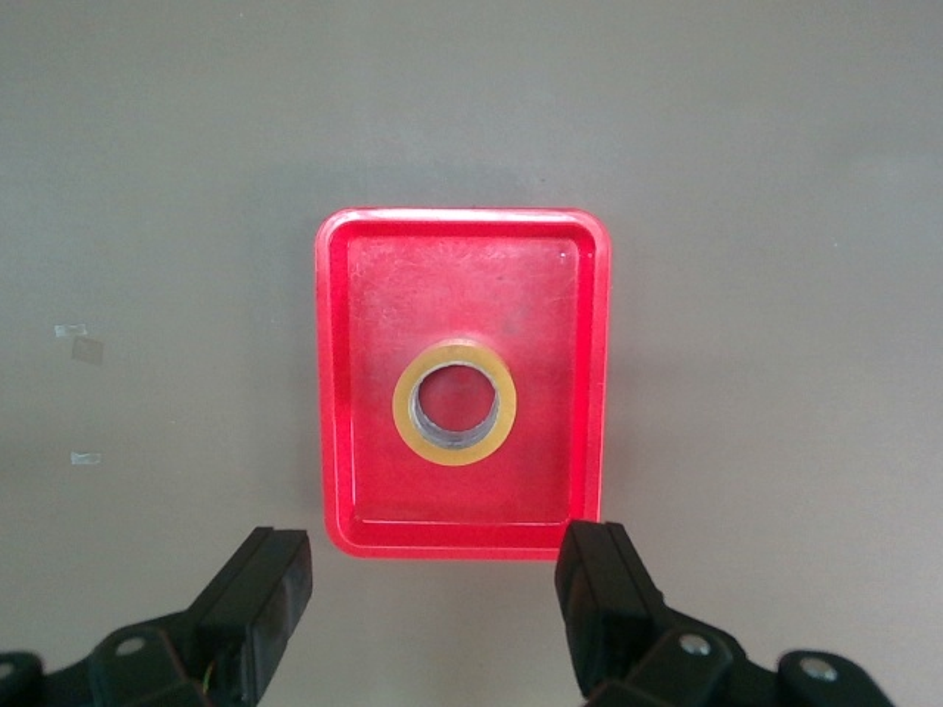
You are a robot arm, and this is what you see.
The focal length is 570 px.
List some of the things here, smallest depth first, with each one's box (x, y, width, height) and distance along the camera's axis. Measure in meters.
- red plastic tray: [315, 209, 295, 351], 0.513 m
- yellow tape roll: [392, 340, 125, 125], 0.521 m

